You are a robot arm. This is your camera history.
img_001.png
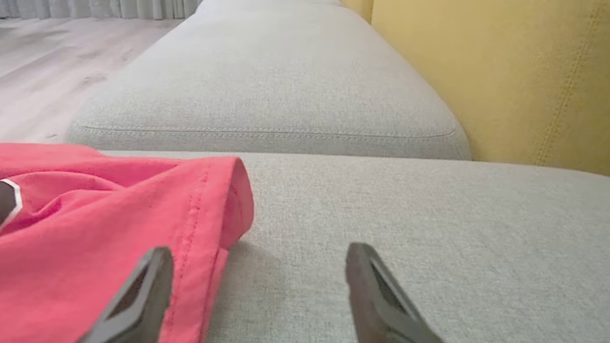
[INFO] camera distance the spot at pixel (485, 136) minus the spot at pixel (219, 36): -259 millimetres
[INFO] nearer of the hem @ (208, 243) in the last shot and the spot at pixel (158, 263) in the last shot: The spot at pixel (158, 263) in the last shot
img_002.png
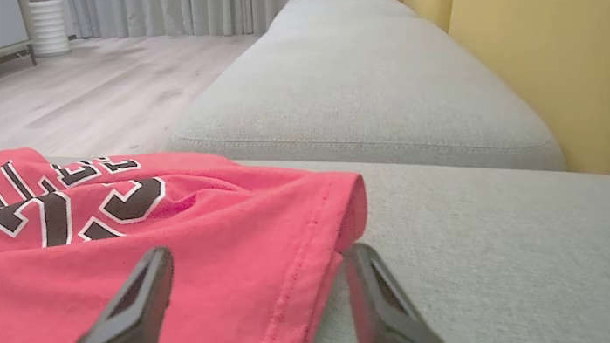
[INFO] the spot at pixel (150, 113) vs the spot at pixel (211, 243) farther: The spot at pixel (150, 113)
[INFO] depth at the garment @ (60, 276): 203 millimetres
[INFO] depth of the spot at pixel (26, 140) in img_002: 1530 millimetres
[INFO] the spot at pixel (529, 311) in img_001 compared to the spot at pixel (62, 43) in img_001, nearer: The spot at pixel (529, 311) in img_001
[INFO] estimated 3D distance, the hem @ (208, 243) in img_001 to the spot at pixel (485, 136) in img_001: 531 millimetres
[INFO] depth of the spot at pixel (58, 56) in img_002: 3044 millimetres
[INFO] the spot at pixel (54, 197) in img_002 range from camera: 251 millimetres
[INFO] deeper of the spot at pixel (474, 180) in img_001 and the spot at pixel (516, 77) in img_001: The spot at pixel (516, 77) in img_001
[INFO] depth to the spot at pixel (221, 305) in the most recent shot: 195 millimetres
